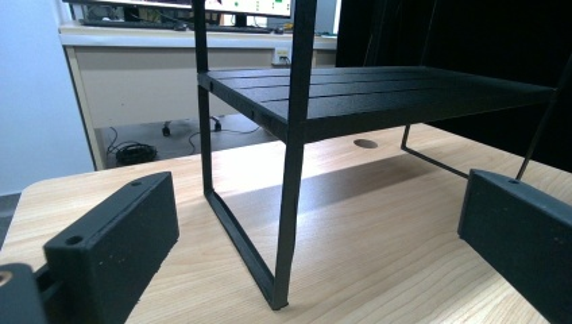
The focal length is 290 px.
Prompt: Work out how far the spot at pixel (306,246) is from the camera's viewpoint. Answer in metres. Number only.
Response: 0.371

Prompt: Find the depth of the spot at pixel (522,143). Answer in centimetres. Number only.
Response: 83.2

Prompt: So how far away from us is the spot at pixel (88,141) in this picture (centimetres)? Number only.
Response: 131.0

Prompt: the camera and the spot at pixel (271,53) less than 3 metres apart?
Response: Yep.

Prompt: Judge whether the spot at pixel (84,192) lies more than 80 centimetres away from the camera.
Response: Nope.

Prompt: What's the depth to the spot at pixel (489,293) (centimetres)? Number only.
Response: 31.3

